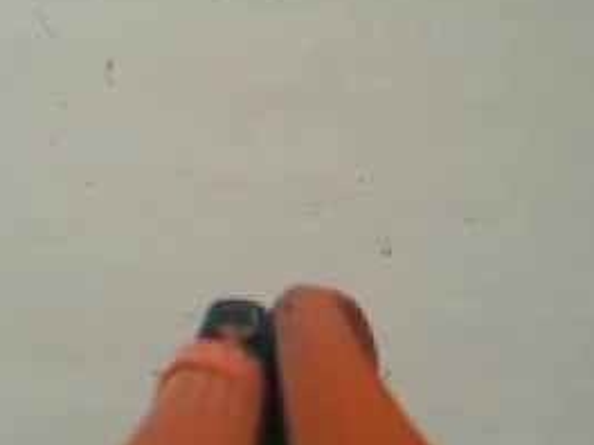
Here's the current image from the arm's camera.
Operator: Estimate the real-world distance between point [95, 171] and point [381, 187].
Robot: 12.1 cm.
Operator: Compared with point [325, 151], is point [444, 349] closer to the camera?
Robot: Yes.
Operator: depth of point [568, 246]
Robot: 44.0 cm.
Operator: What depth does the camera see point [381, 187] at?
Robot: 46.8 cm.
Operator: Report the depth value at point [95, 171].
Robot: 47.0 cm.
